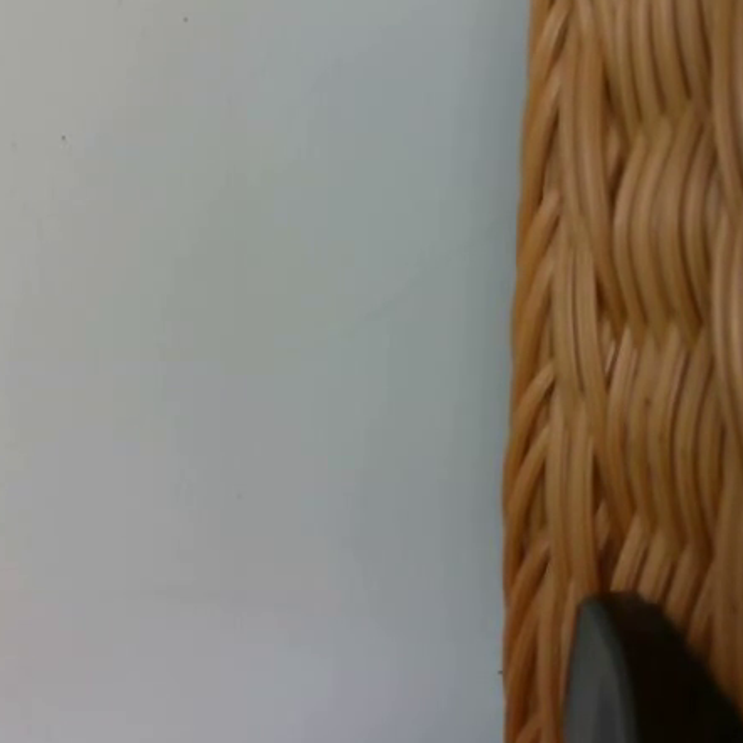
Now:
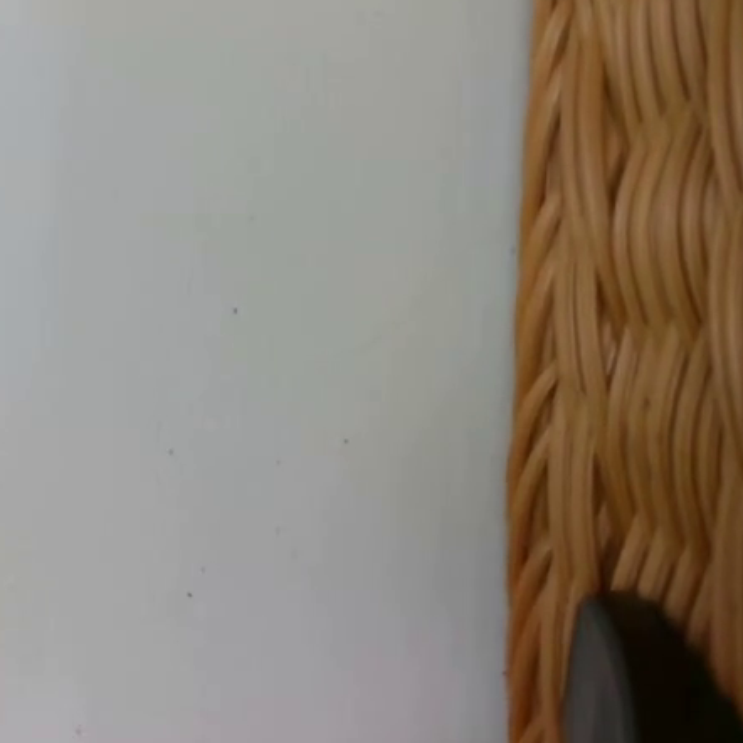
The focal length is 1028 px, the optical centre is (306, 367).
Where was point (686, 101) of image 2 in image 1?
moved
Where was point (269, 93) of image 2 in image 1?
out of view
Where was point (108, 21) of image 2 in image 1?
out of view
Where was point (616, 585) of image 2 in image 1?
moved
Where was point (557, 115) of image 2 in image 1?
moved
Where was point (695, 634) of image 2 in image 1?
on the gripper
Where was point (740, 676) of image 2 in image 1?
on the gripper
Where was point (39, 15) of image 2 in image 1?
out of view
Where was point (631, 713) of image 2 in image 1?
on the gripper
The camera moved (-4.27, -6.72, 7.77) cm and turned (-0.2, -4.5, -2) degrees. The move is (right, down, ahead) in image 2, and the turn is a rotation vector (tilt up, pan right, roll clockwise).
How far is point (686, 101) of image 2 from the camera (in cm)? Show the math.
Same point in image 1: it moved, so can't triangulate
Depth ~ 12.6 cm
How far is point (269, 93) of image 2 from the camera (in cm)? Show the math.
Same point in image 1: out of view, so can't triangulate
Depth ~ 15.7 cm
